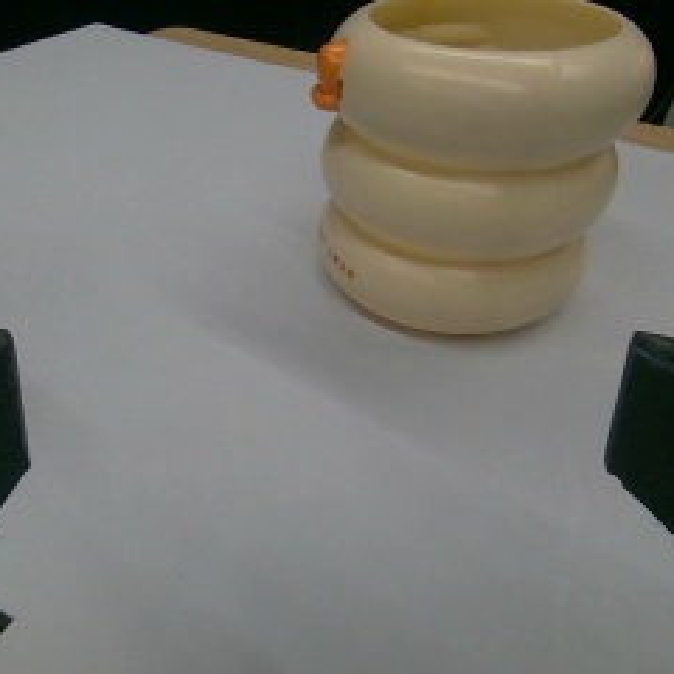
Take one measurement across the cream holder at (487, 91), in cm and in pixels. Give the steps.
True size ≈ 9.5 cm
Opposite edges: (324, 167), (616, 167)
Size in the image = 616 − 324 = 292 px
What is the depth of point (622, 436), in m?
0.087
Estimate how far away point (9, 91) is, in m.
0.438
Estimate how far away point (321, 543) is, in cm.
16.5
